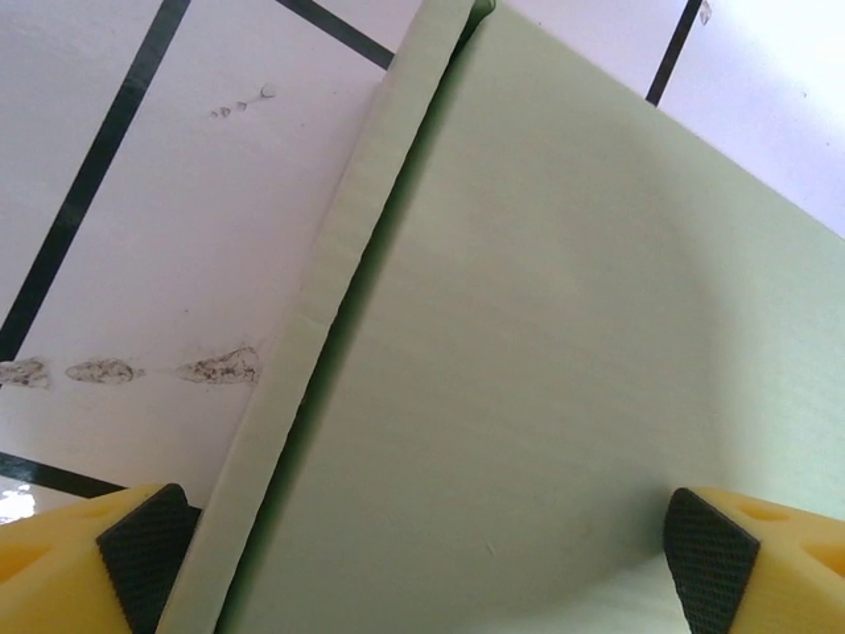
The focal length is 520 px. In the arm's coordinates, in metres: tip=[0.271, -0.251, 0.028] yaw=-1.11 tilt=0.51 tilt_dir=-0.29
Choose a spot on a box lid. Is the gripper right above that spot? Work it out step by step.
Box lid: at (567, 344)
Going straight down, the gripper lands at: (427, 510)
Offset right in the picture ≈ 0.030 m
Offset up in the picture ≈ 0.029 m
Picture right, in the arm's axes = (cos(yaw), sin(yaw)) = (cos(-1.11), sin(-1.11)) = (0.445, -0.896)
Picture up, in the arm's axes = (-sin(yaw), cos(yaw)) = (0.896, 0.445)
Move = offset right × picture right + offset up × picture up = 0.030 × (0.445, -0.896) + 0.029 × (0.896, 0.445) = (0.039, -0.014) m
New position = tip + move = (0.271, -0.251) + (0.039, -0.014) = (0.310, -0.265) m
Length of the move = √(0.039² + (-0.014)²) = 0.041 m
Lined up (within 0.02 m)? 0.041 ≥ 0.02, so no
